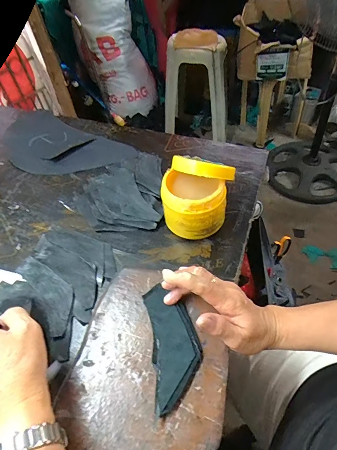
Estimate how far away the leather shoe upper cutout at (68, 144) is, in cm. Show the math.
Endpoints: (22, 114), (132, 160)
Real size ~ 24.6 cm
Size in the image = sqrt((132 - 22)**2 + (160 - 114)**2) = 119 px
Focal length ~ 310 px
Distance from the camera = focal length * real size / size in the image = 310 * 24.6 / 119 = 64.1 cm
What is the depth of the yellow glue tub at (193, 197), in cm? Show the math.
Endpoints: (204, 160), (185, 239)
Real size ~ 12.0 cm
Size in the image = sqrt((204 - 185)**2 + (239 - 160)**2) = 81 px
Distance from the camera = focal length * real size / size in the image = 310 * 12.0 / 81 = 45.9 cm
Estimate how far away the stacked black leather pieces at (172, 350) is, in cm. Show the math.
Endpoints: (159, 284), (172, 410)
Real size ~ 14.7 cm
Size in the image = sqrt((172 - 159)**2 + (410 - 284)**2) = 127 px
Distance from the camera = focal length * real size / size in the image = 310 * 14.7 / 127 = 35.9 cm
